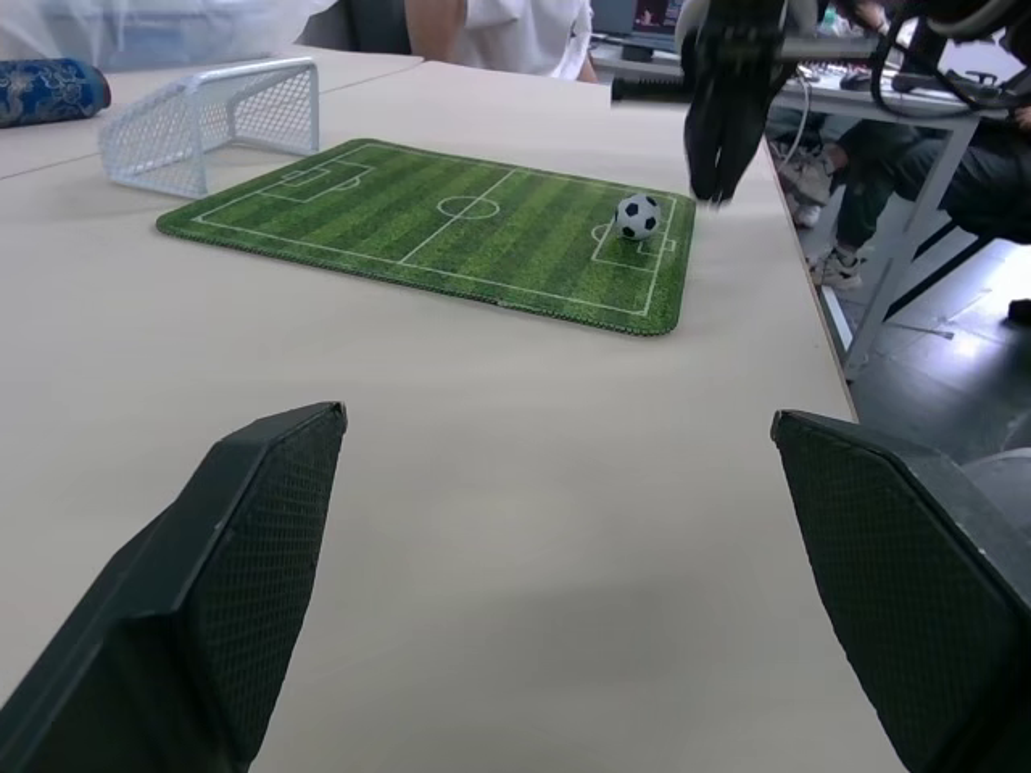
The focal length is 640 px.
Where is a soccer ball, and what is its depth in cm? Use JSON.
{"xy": [638, 213], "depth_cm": 30.2}
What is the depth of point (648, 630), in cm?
12.7
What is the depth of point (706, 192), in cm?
30.5
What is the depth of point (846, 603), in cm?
7.9
